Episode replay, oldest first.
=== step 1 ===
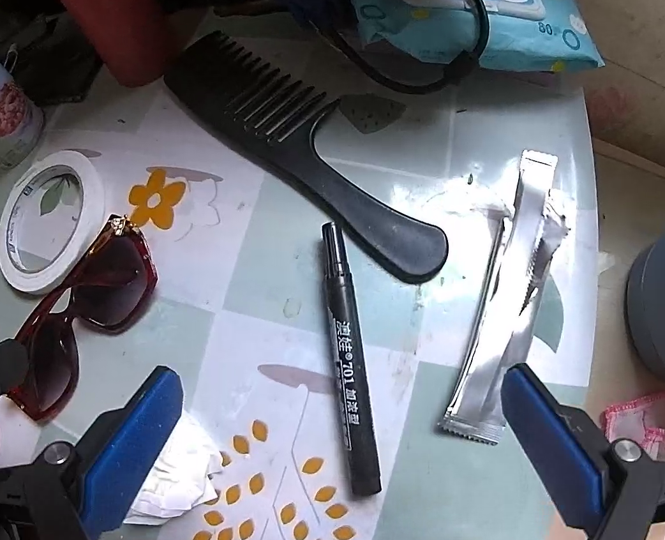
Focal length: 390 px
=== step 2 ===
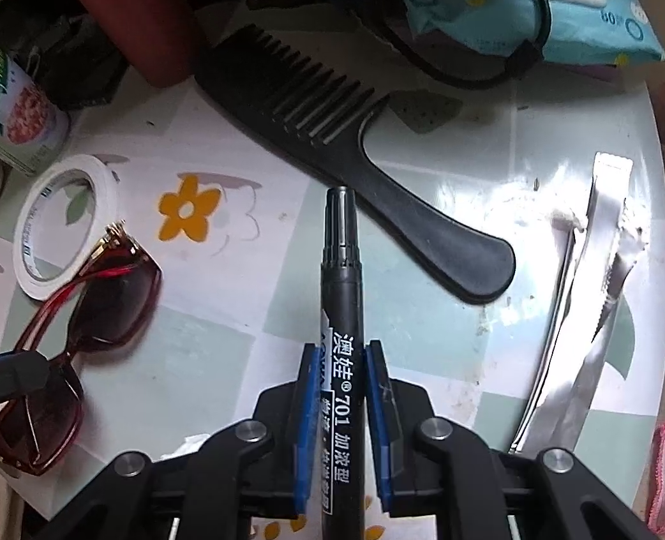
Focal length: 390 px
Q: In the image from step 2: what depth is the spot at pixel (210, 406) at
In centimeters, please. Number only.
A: 17.4
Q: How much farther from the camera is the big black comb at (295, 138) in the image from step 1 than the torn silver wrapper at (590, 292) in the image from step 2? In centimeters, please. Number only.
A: 7.4
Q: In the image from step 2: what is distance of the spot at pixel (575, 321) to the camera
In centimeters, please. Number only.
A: 14.6
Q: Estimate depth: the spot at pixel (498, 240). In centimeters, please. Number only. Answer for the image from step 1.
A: 19.6
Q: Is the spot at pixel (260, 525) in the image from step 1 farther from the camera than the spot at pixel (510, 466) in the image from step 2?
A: yes
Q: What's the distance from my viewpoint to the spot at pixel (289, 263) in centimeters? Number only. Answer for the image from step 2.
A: 18.7
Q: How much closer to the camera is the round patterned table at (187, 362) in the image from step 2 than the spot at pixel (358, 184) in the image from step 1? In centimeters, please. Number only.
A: 3.1
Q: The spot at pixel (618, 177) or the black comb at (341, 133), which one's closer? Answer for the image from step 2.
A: spot at pixel (618, 177)
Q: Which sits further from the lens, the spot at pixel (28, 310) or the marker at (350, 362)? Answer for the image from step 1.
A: spot at pixel (28, 310)
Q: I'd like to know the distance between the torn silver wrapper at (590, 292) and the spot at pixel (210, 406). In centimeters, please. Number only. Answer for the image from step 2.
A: 18.0
